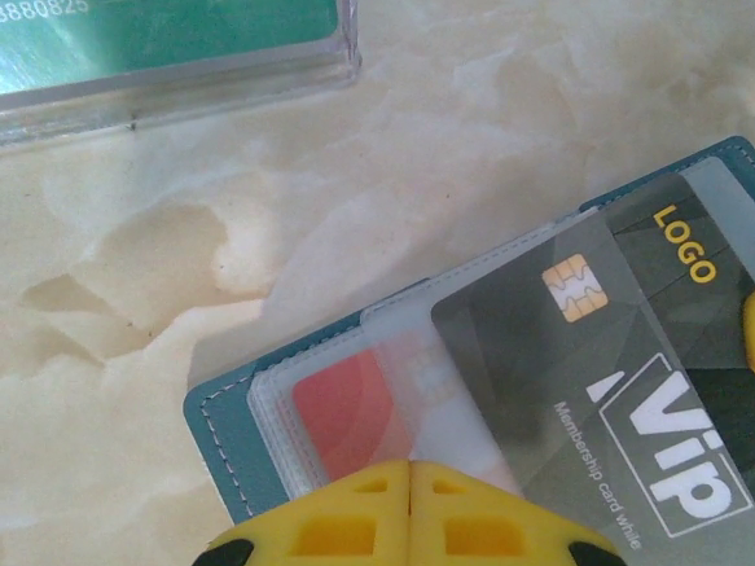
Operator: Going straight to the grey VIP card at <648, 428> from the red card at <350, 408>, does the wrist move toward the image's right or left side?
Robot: Right
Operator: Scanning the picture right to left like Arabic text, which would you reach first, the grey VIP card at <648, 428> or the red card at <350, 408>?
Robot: The grey VIP card
